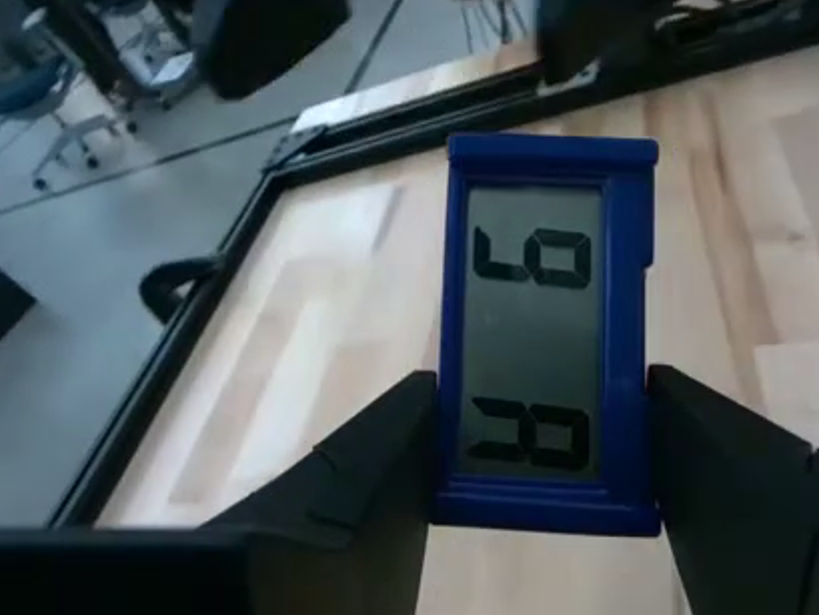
longest side of the grey digit display @ <531, 291>:
44 mm.
the blue clock @ <549, 219> width:
30 mm.
the grey digit display @ <531, 291> real width:
21 mm.
the blue clock @ <549, 219> end-to-end length:
58 mm.
